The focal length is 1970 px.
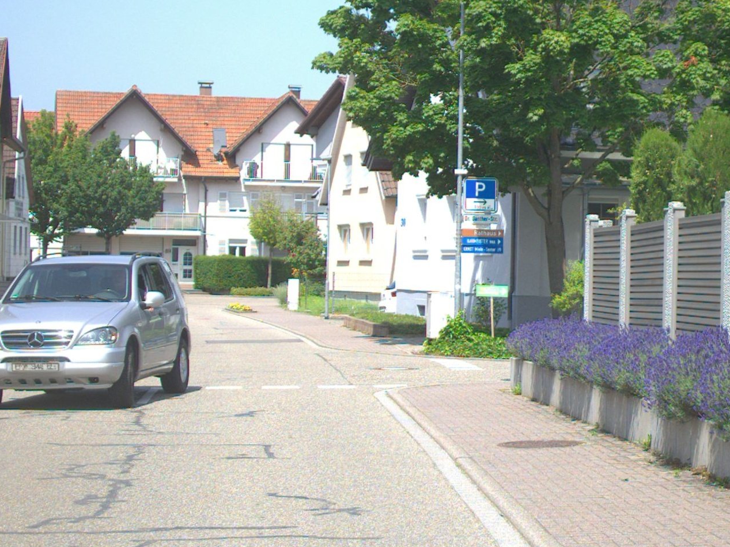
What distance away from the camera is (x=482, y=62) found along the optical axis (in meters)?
41.2

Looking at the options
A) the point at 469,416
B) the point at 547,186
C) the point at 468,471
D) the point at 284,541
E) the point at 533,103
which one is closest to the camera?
the point at 284,541

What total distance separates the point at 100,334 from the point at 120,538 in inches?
403

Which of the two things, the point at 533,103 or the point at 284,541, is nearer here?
the point at 284,541

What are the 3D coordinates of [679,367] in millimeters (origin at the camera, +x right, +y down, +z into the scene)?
(2314, 688, 14480)

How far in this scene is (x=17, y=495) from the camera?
14.0 m

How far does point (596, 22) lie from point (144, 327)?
752 inches

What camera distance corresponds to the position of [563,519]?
12.3m

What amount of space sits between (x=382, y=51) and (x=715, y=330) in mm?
21508

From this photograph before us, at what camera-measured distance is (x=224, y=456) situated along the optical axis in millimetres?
16798

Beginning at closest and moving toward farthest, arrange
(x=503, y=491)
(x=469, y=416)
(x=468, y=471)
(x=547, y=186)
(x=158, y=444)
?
(x=503, y=491), (x=468, y=471), (x=158, y=444), (x=469, y=416), (x=547, y=186)

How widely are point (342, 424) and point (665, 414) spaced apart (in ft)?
20.2

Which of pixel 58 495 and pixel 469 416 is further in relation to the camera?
pixel 469 416

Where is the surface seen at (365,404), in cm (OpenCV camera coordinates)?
(1, 153, 2312)

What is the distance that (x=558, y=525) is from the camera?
11954mm

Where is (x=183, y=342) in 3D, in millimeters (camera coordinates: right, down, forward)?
(-2216, 833, 24172)

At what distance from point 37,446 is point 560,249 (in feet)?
91.1

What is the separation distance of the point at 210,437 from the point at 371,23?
2096 cm

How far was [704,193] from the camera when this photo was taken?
1843cm

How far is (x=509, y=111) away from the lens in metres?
37.5

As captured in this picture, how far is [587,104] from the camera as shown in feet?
116

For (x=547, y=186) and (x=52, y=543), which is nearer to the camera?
(x=52, y=543)

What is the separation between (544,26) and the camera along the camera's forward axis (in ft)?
115
